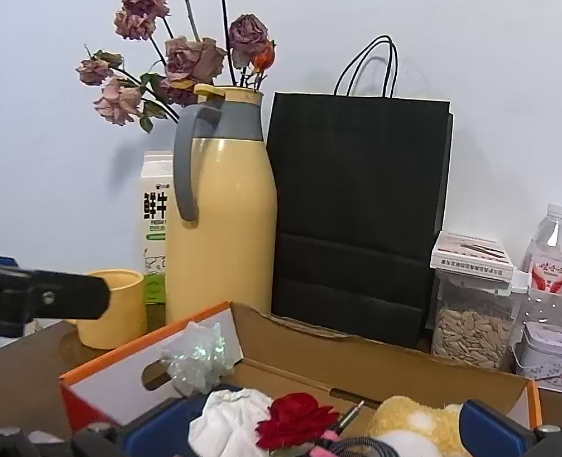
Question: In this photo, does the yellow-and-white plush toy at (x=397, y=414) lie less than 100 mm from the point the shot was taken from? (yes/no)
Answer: No.

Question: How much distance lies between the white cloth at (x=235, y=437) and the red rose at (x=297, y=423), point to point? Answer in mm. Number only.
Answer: 48

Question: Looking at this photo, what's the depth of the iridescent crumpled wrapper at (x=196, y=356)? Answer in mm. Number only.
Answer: 329

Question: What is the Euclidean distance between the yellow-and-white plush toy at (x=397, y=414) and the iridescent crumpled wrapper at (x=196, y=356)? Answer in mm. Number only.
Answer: 169

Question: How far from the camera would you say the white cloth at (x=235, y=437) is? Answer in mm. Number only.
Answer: 274

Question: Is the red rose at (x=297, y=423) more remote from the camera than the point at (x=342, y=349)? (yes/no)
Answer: No.

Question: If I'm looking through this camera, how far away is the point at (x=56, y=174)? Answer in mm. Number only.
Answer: 995

